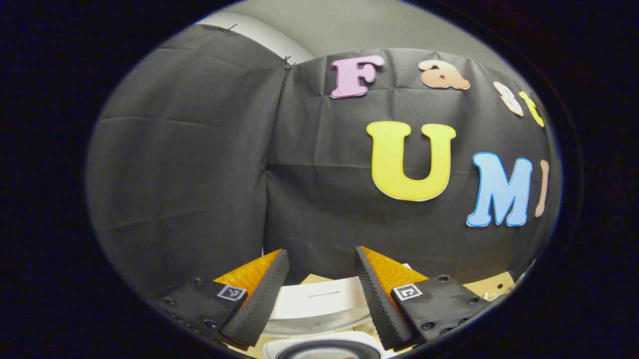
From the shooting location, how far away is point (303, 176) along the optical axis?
68.9 cm

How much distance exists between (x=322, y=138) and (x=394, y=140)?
30.2 cm

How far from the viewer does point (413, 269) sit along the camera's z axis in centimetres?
49.5

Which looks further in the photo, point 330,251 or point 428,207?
point 330,251

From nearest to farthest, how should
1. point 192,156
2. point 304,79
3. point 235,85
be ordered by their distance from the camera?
point 192,156 → point 235,85 → point 304,79

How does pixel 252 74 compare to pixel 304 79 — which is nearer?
pixel 252 74

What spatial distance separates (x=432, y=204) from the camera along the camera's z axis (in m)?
0.47

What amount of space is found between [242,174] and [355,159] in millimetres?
493

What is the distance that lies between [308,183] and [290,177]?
10.1 cm

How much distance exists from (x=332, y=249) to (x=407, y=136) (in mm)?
616

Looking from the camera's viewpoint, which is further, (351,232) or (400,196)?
(351,232)

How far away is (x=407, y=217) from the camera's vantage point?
1.678 feet

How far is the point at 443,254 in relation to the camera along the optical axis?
1.421 ft

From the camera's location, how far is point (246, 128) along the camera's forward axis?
63.4cm

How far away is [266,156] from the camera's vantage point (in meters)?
0.76

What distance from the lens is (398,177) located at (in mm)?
528

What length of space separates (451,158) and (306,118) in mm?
657

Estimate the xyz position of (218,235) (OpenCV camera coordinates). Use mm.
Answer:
(-451, 266, 564)

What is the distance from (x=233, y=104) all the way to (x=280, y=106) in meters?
0.27

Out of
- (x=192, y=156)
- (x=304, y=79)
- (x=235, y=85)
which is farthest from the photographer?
(x=304, y=79)

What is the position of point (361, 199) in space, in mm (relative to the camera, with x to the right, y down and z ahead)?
(155, 74, 589)

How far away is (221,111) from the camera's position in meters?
0.52

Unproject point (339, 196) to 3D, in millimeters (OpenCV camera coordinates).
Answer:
(76, 62, 625)
